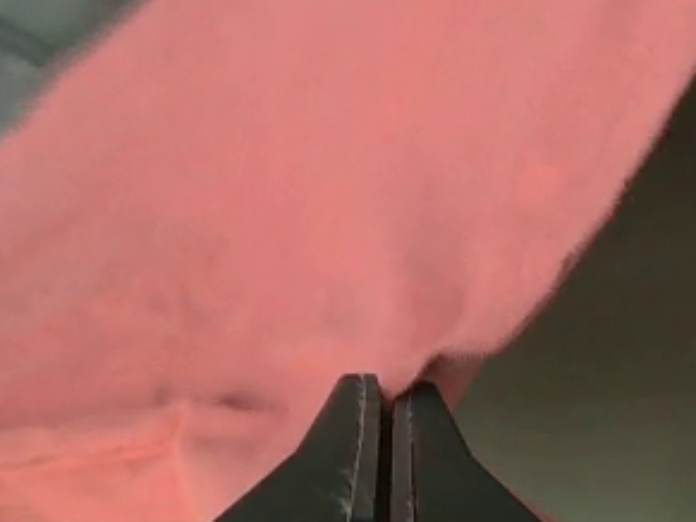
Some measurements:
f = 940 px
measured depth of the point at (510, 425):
0.46 m
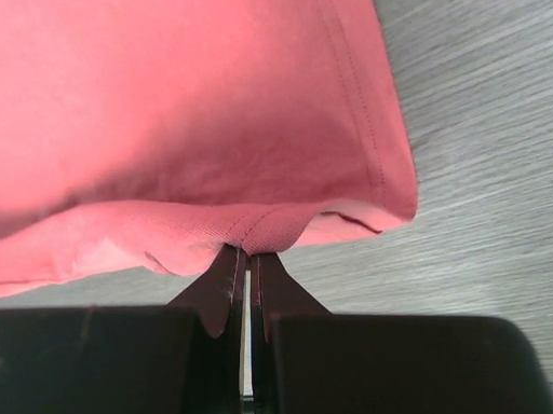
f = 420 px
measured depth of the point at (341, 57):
0.18 m
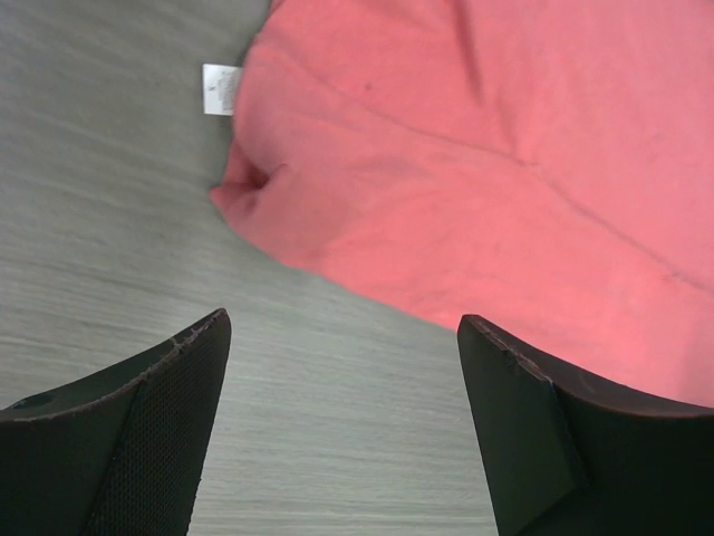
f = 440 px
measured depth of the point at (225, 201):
0.25 m
